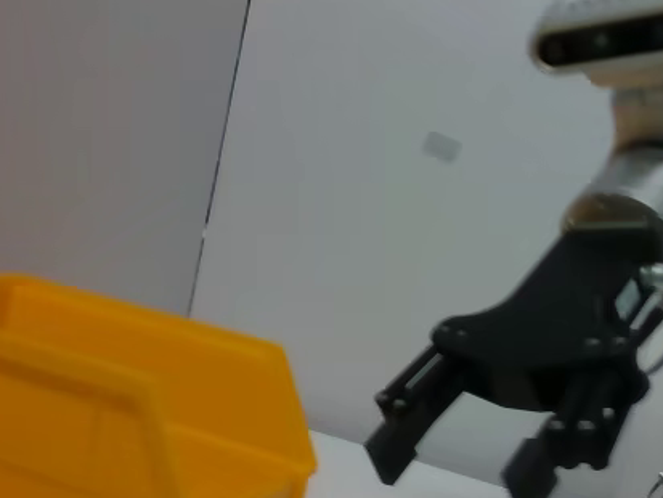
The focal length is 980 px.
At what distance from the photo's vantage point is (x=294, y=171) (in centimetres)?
87.6

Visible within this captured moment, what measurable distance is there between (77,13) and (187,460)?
304mm

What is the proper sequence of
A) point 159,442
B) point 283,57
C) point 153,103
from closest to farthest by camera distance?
point 159,442, point 153,103, point 283,57

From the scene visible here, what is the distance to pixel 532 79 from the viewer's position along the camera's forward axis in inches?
32.02

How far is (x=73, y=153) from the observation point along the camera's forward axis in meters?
0.686

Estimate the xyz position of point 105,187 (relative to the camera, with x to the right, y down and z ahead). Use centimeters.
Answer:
(-16.7, -4.6, 73.2)

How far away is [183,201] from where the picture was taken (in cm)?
85.3

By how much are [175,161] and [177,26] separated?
112 mm

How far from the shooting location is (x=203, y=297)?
90.3 cm

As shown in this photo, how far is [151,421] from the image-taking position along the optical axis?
424 mm

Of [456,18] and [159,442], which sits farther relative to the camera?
[456,18]

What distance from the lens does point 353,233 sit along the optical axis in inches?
33.89

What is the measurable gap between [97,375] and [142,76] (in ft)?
1.200

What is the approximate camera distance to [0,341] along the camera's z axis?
1.493 feet

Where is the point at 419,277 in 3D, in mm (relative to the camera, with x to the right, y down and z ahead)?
(77, 24, 844)

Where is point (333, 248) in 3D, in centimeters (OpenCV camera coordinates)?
(0.1, -0.1, 86.7)

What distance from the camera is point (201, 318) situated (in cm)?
90.2

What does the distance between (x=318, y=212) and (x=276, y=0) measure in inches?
7.56

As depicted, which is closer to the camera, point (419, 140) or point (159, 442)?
point (159, 442)

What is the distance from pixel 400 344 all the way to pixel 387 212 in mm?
116

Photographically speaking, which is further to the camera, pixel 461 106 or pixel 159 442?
pixel 461 106

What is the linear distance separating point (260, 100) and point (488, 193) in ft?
0.731

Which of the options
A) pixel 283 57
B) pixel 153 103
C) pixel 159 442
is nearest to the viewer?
pixel 159 442
